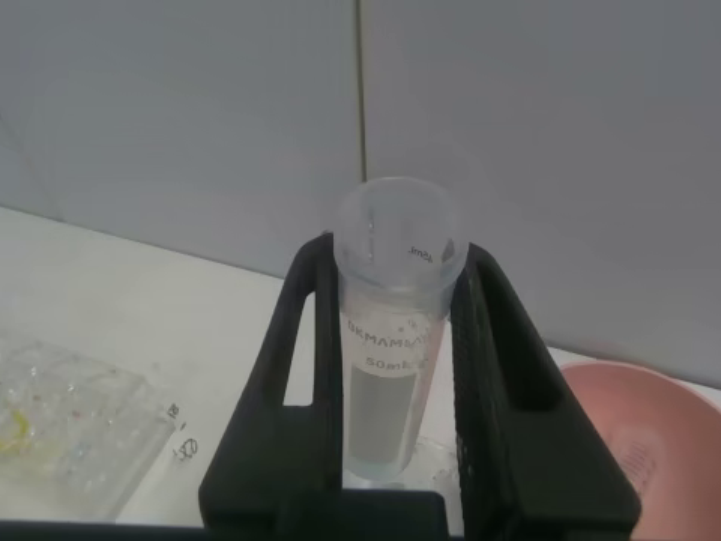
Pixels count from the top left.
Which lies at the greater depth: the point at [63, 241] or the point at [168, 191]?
The point at [63, 241], I'd say.
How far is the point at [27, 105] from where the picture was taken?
About 465 mm from the camera.
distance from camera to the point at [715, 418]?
306 mm from the camera.
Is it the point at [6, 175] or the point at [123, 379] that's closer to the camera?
It looks like the point at [123, 379] is nearer.
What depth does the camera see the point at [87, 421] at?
Looks like 351 mm.
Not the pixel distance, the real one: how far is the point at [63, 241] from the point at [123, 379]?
It's about 285 mm.
